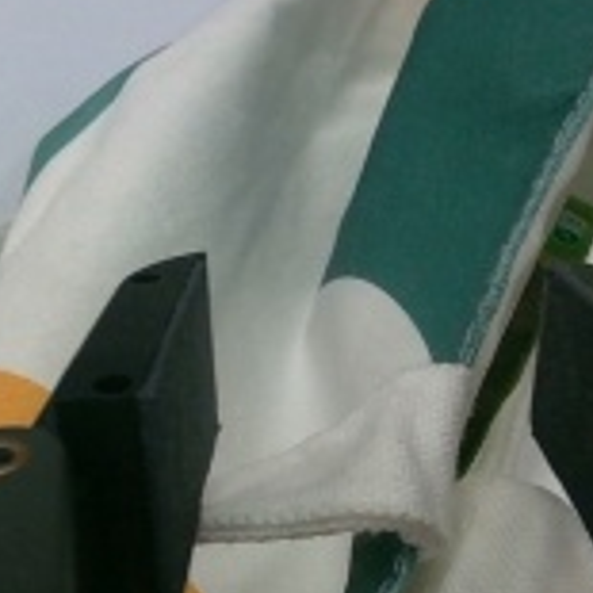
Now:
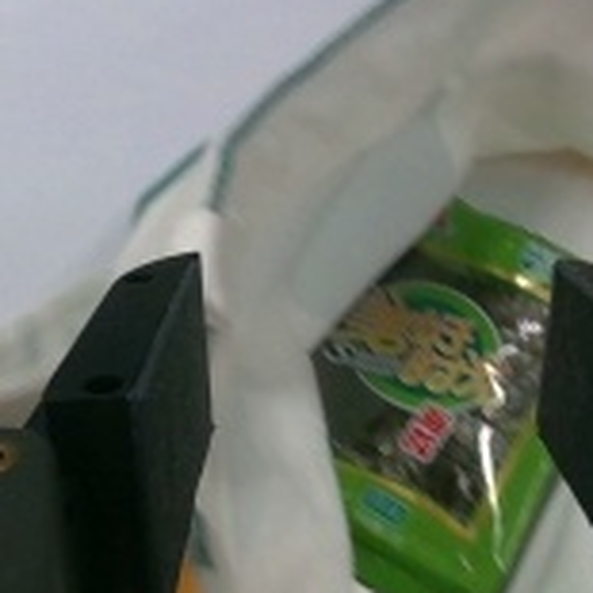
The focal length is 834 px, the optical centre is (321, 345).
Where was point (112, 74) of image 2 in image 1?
out of view
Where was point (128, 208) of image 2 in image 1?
[30, 139]
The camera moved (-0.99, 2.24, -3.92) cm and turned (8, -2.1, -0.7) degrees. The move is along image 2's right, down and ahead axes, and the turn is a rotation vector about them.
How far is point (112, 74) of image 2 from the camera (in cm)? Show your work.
In image 1: out of view, so can't triangulate
Depth by eye ≈ 35.6 cm
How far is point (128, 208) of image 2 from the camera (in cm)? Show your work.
In image 1: (30, 139)
Lens distortion: small
Corrected for the turn = (30, 139) rotated by (-8, 2.1, 0.7) degrees = (72, 258)
Shift in x = 72 − 128 = -56 px
Pixels from centre = 72 − 321 = -249 px
Depth = (focal length × move right − pixels from centre × move ahead) ÷ shift = (834 × (-0.99) − (-249) × (-3.92)) ÷ (-56) = (-825.66 − 976.08) ÷ (-56) = -1801.74 ÷ (-56) = 32.2 cm
